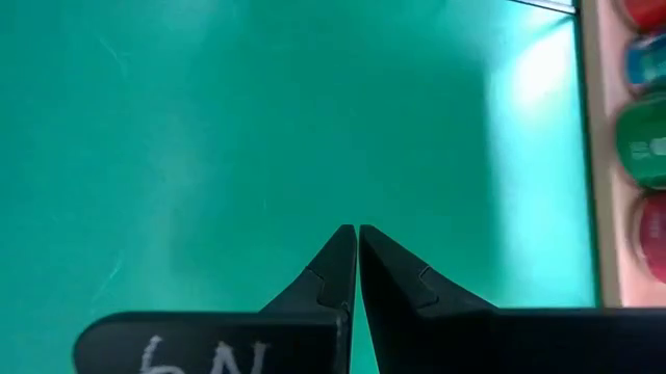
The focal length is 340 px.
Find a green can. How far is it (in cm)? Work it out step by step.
Pixel: (641, 117)
Edges: (641, 100), (641, 185)
Apparent span = 185 - 100 = 85 px
Physical span ≈ 5.7 cm
Depth = focal length * physical span / apparent span = 340 * 5.7 / 85 = 22.8 cm
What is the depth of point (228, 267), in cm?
28.8
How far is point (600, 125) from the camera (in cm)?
23.8
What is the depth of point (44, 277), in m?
0.247
